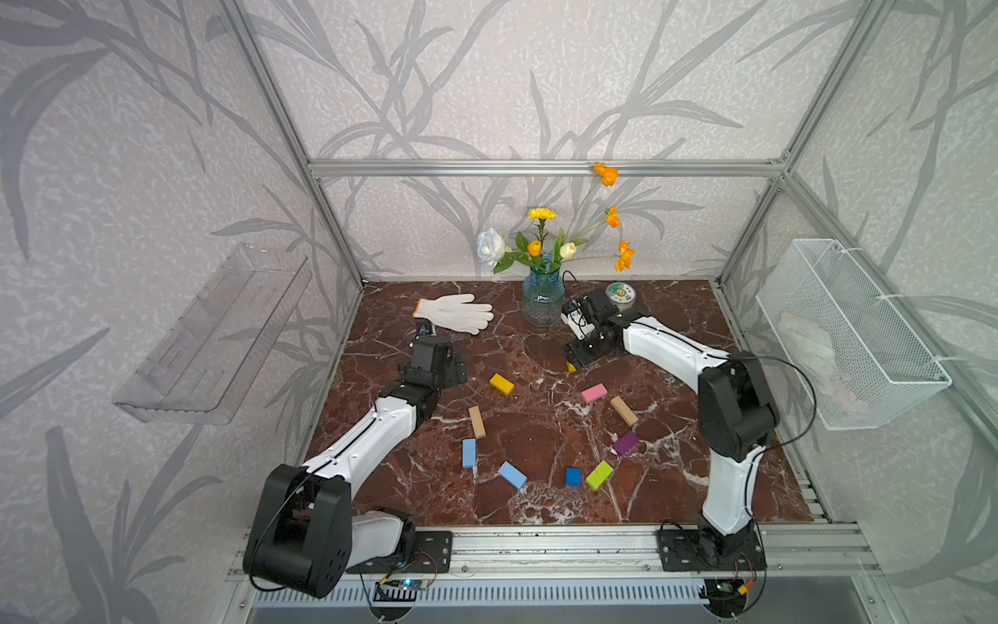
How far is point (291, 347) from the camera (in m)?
0.939
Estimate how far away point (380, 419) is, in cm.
55.3
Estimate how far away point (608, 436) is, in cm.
90.9
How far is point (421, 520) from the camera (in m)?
0.796
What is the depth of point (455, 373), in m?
0.821
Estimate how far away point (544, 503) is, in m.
0.813
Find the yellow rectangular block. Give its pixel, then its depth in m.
(503, 386), 0.988 m
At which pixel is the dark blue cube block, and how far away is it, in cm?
(574, 476), 84.9 cm
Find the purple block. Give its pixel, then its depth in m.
(625, 444), 0.894 m
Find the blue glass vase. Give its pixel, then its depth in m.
(544, 294), 1.033 m
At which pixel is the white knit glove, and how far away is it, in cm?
(460, 312), 114.6 cm
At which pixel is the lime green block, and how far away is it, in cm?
(602, 472), 84.7 cm
